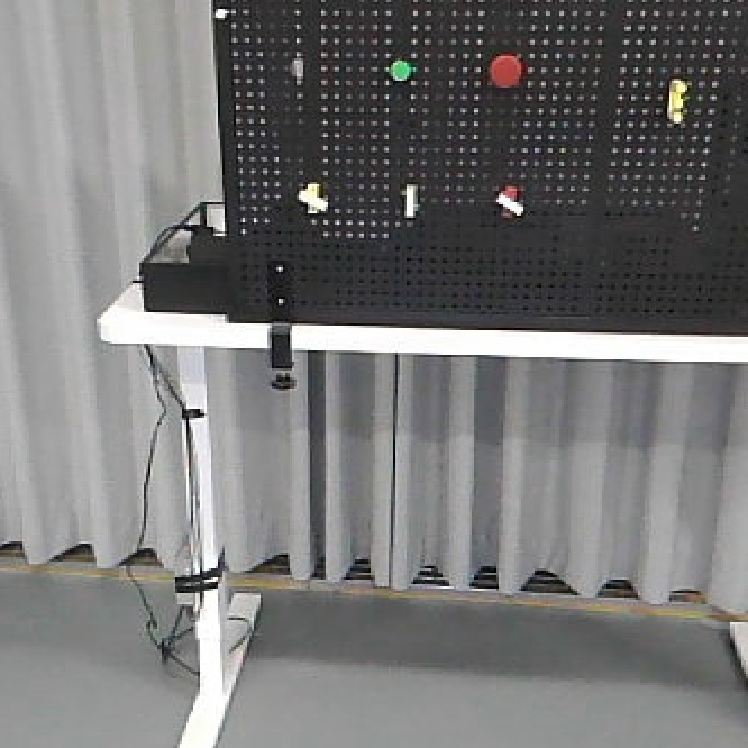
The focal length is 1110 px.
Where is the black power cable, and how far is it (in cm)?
(165, 398), 228.4 cm
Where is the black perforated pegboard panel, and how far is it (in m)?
(627, 144), 1.384 m
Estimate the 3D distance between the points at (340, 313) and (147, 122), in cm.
88.7
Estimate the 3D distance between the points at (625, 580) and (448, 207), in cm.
123.3
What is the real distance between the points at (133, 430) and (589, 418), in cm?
97.7
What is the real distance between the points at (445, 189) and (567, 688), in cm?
108.6
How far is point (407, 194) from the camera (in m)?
1.418
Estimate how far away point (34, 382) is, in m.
2.367
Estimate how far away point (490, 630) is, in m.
2.360
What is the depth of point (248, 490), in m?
2.400
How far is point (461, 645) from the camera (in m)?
2.296
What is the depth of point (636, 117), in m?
1.380
